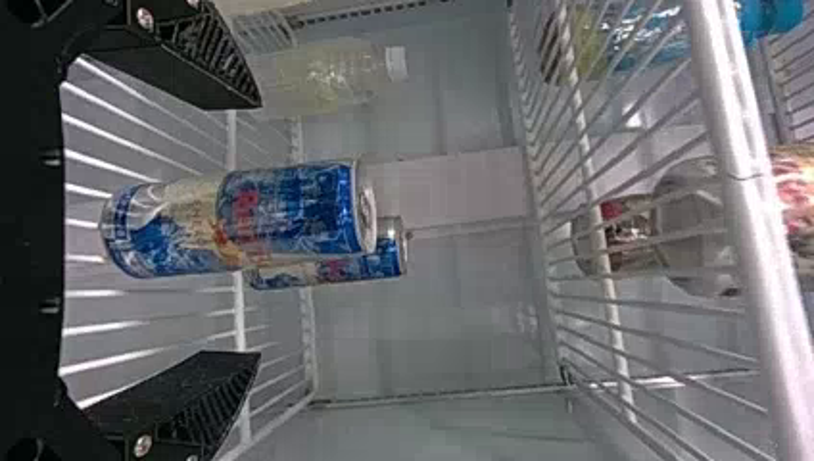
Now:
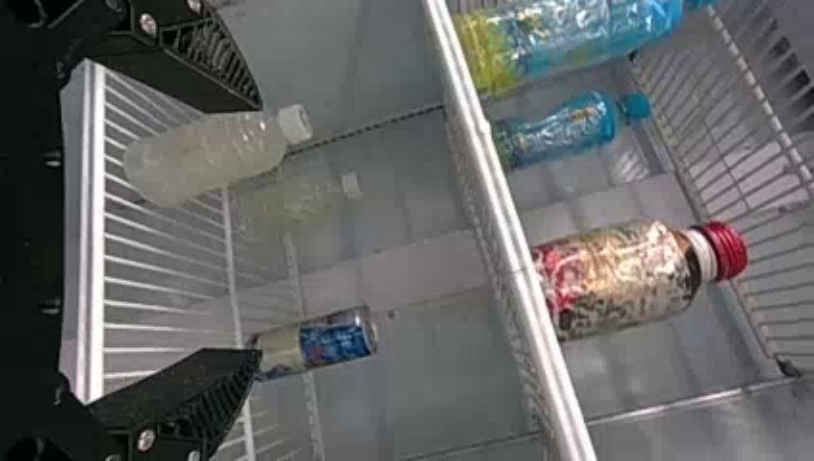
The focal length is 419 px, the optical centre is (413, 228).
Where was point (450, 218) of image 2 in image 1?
[493, 132]
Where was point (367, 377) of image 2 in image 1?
[374, 301]
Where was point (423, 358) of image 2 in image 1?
[441, 288]
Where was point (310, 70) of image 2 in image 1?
out of view
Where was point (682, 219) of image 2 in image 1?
hidden
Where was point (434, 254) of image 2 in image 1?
[472, 171]
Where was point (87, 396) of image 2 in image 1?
hidden
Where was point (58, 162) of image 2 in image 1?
on the gripper
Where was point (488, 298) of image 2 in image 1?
[526, 231]
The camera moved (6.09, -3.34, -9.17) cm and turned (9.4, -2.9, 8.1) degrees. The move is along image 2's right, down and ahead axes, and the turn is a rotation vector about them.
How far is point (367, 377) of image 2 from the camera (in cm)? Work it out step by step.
Same point in image 1: (374, 301)
Lens distortion: small
With the camera's turn undone = (374, 301) rotated by (-9.4, 2.9, -8.1) degrees = (410, 378)
Shift in x = 410 - 367 = 43 px
Pixels from centre = 410 - 413 = -3 px
Depth = (focal length × move right - pixels from centre × move ahead) / shift = (419 × 6.09 - (-3) × (-9.17)) / 43 = (2551.71 - 27.51) / 43 = 2524.2 / 43 = 58.7 cm
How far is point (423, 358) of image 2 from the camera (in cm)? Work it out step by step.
Same point in image 1: (441, 288)
Lens distortion: small
With the camera's turn undone = (441, 288) rotated by (-9.4, 2.9, -8.1) degrees = (477, 354)
Shift in x = 477 - 423 = 54 px
Pixels from centre = 477 - 413 = 64 px
Depth = (focal length × move right - pixels from centre × move ahead) / shift = (419 × 6.09 - 64 × (-9.17)) / 54 = (2551.71 - (-586.88)) / 54 = 3138.59 / 54 = 58.1 cm
